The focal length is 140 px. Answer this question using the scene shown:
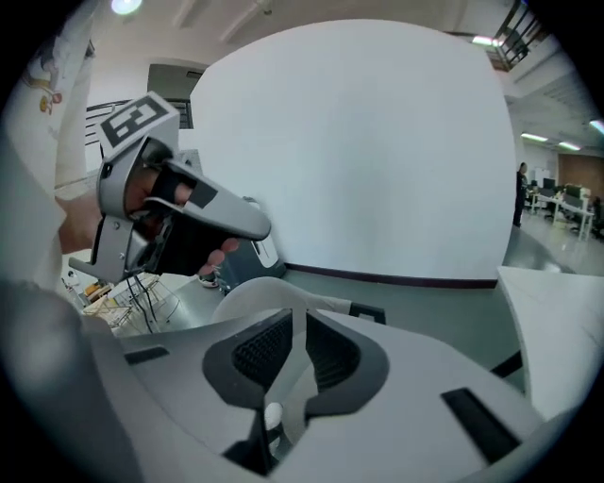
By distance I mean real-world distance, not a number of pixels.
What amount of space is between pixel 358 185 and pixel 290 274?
138.8 cm

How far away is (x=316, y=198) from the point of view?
53.42 inches

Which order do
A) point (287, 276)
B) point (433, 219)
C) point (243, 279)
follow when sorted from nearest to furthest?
1. point (433, 219)
2. point (243, 279)
3. point (287, 276)

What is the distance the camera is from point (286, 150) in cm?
127.3

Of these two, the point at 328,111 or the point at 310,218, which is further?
the point at 310,218

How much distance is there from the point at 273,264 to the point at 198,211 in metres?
1.736

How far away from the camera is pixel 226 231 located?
0.361ft

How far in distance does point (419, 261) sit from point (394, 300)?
0.439 meters

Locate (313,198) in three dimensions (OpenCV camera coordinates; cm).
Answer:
(11.3, -39.6, 137.0)

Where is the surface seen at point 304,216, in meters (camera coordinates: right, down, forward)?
(0.022, -0.237, 1.504)

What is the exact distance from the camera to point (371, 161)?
1002 millimetres

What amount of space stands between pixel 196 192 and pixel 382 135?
1296 mm

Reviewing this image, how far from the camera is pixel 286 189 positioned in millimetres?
1463

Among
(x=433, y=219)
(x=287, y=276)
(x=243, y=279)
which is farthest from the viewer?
(x=287, y=276)

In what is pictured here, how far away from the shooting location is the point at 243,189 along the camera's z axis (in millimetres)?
1749

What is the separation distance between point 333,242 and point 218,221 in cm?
144.6

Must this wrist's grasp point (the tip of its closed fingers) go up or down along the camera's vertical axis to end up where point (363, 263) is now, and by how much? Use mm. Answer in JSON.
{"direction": "down", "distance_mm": 212}

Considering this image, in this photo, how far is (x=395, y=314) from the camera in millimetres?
1044

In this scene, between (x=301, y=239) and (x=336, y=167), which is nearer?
(x=336, y=167)

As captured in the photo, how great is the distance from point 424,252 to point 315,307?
1.227 m

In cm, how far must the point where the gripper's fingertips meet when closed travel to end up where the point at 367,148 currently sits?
127.4

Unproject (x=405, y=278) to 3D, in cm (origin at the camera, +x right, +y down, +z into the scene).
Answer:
(105.3, 41.0, 124.8)

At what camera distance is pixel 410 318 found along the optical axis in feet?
3.148

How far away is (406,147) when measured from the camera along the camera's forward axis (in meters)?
0.831

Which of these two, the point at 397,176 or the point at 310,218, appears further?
the point at 310,218

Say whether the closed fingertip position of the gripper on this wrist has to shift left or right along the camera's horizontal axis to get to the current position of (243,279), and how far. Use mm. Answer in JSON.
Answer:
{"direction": "left", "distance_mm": 576}

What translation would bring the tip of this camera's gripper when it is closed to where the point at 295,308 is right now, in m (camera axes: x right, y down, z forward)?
(-0.016, 0.190, 0.364)
